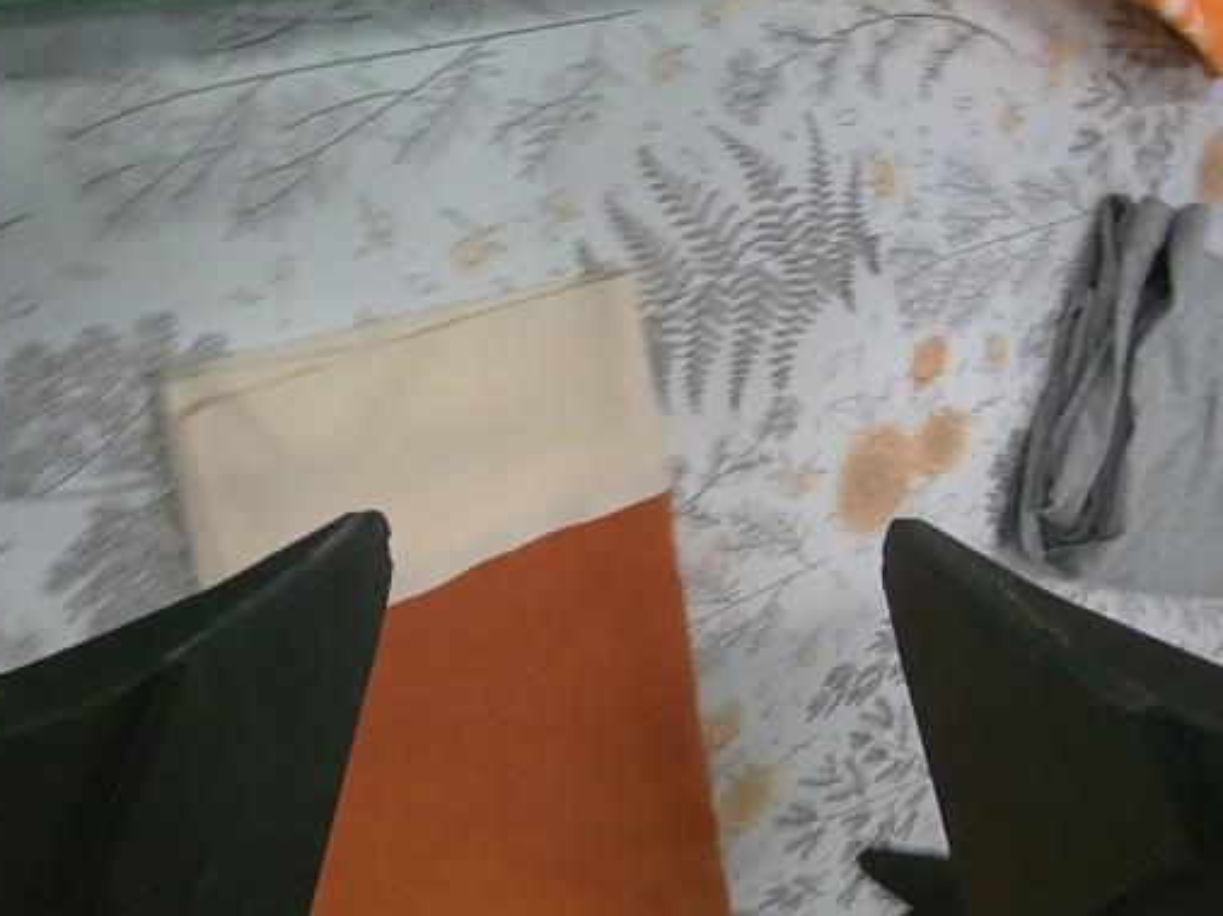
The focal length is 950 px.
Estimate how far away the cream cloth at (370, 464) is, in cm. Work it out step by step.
Real span ≈ 14.7 cm
Edge pixels: (185, 506), (654, 400)
Span in the image = √((654 - 185)² + (506 - 400)²) = 481 px
Distance = focal length · real span / span in the image = 950 · 14.7 / 481 = 29.0 cm
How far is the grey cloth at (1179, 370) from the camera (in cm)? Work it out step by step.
Real span ≈ 16.9 cm
Edge pixels: (1117, 586), (1213, 254)
Span in the image = √((1213 - 1117)² + (586 - 254)²) = 346 px
Distance = focal length · real span / span in the image = 950 · 16.9 / 346 = 46.4 cm
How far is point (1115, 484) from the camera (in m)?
0.42
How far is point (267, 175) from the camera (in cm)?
24.2
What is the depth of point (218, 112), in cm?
23.3
